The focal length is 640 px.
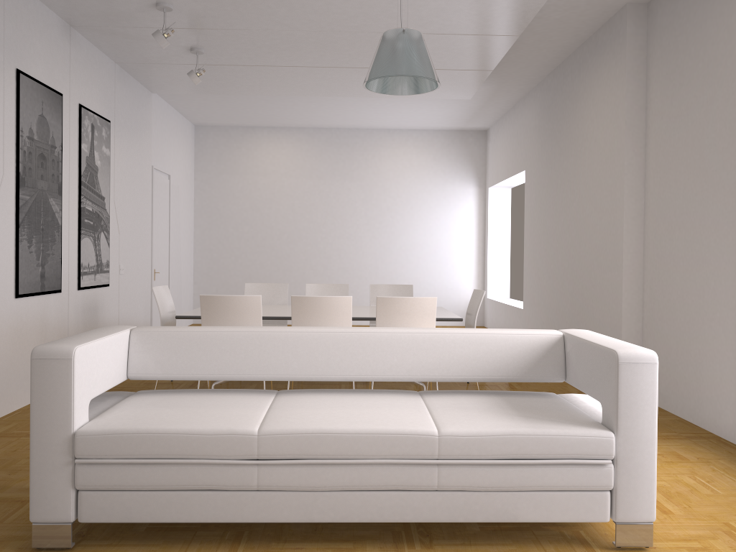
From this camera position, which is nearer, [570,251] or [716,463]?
[716,463]

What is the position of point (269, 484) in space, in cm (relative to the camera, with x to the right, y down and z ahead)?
(-41, 92, 264)

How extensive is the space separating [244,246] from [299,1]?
258 inches

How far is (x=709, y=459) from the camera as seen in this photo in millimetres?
3950

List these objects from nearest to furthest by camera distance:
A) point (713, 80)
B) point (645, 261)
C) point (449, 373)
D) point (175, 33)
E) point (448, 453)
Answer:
point (448, 453) < point (449, 373) < point (713, 80) < point (645, 261) < point (175, 33)

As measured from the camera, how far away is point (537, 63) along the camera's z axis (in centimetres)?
742

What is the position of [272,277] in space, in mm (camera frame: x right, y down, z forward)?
(-1704, 269, 11314)

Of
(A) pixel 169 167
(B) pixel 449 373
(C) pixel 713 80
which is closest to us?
(B) pixel 449 373

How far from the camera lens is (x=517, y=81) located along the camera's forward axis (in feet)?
26.9

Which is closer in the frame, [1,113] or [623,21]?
[1,113]

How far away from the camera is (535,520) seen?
106 inches

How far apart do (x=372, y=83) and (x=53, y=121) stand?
320 cm

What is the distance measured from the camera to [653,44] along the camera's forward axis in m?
5.51

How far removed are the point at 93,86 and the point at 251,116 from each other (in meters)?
4.15

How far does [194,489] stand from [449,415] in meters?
1.14

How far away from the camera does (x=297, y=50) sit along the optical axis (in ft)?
21.3

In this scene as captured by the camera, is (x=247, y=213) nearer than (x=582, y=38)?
No

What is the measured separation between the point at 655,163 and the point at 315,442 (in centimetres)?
419

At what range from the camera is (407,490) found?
2.68m

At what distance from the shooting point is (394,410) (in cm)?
294

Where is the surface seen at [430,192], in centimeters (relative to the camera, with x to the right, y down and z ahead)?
(111, -124, 1138)

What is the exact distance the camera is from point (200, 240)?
1127cm

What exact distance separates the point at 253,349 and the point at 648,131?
4153 mm
